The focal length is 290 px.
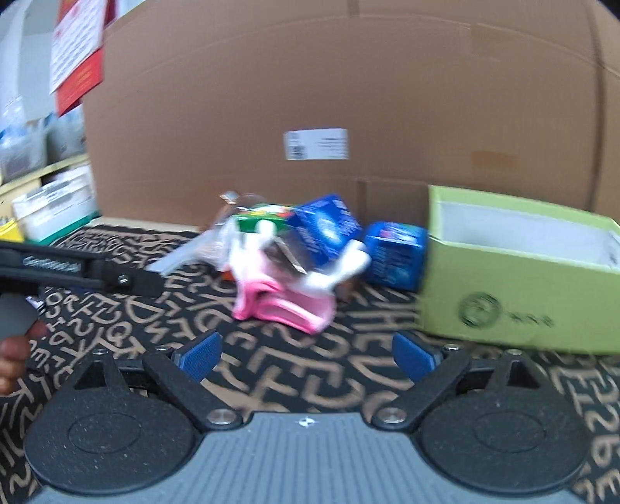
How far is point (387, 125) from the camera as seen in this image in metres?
0.31

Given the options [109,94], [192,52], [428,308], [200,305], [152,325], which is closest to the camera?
[428,308]

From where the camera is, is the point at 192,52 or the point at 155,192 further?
the point at 155,192

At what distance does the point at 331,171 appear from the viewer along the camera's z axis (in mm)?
363

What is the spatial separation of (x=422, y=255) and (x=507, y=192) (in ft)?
0.54

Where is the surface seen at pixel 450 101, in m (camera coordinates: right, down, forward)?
(0.167, -0.186, 0.266)

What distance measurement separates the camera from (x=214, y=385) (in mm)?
191

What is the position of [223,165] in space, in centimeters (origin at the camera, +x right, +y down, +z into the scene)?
(-12.6, -14.9, 41.5)

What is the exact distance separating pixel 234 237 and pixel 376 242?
0.16 metres

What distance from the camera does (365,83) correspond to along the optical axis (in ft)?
0.95

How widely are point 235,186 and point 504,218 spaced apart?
37.9 centimetres

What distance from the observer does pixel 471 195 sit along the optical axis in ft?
0.96

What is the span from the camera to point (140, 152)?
0.47 meters

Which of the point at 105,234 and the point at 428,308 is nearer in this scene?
the point at 428,308

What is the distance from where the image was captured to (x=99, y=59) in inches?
15.42

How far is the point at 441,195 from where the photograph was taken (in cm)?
30.9

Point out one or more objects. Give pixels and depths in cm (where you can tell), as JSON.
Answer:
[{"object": "open lime-green storage box", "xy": [519, 302], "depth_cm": 17.7}, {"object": "large brown cardboard wall", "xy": [349, 97], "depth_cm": 30.7}, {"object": "green packet", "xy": [260, 217]}]

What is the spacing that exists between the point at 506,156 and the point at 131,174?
25.64 inches
